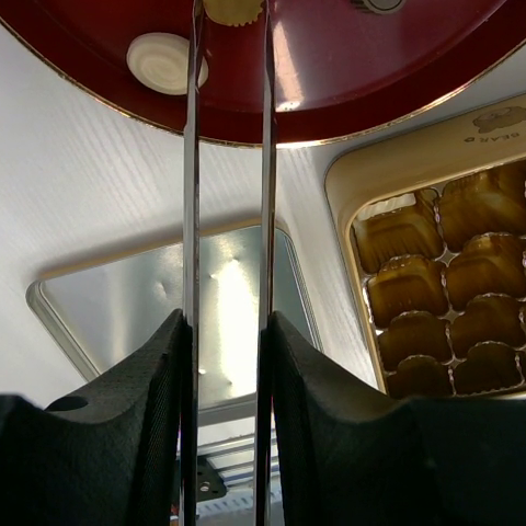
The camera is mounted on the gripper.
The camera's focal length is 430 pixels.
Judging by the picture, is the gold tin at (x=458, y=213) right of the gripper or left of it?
right
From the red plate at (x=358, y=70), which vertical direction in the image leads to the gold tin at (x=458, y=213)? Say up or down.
down
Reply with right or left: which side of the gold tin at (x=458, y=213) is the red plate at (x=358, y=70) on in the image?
left
